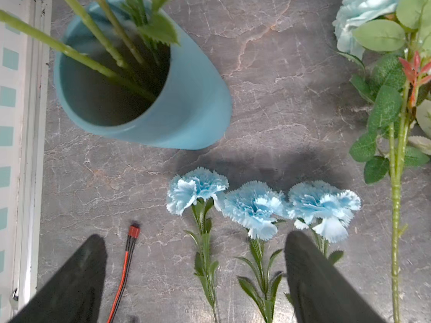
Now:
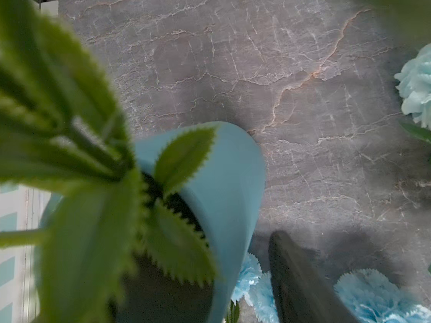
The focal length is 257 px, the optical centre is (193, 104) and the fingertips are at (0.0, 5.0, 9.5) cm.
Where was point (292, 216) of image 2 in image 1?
[255, 143]
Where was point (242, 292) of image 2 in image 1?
[210, 193]
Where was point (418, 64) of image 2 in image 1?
[343, 5]
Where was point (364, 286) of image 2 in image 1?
[309, 187]
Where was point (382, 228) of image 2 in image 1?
[326, 147]
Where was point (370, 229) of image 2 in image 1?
[317, 148]
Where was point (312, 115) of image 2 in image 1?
[270, 60]
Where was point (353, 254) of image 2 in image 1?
[304, 170]
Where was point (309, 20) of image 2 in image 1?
out of view
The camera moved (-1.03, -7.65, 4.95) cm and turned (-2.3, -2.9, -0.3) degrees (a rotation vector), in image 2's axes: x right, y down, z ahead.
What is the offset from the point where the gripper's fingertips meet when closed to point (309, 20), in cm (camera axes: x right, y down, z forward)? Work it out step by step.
Same point in image 1: out of view, so can't triangulate
Depth by eye ≈ 28.2 cm
Right of the camera ≈ 12.7 cm
Down from the camera ≈ -8.6 cm
From the fingertips = (right, down, depth) - fingertips = (12.7, -8.6, 28.2) - (0.0, 5.0, 9.5) = (12.7, -13.6, 18.7) cm
Between the fingers? no
